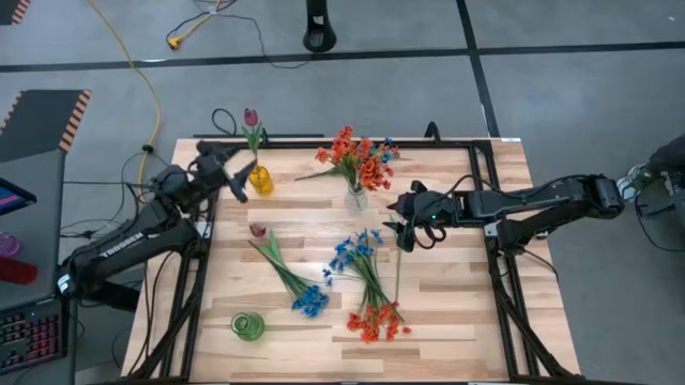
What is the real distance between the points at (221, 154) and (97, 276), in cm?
39.7
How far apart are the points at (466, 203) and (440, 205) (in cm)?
8.1
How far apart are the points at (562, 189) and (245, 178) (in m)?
0.712
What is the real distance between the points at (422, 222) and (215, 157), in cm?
53.7
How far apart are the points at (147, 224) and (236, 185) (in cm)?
21.5
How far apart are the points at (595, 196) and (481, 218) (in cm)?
23.0
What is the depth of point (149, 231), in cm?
79.5
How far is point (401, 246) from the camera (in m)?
0.820
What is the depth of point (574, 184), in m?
0.674
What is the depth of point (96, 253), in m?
0.741
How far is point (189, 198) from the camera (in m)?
0.807
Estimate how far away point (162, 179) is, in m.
0.741
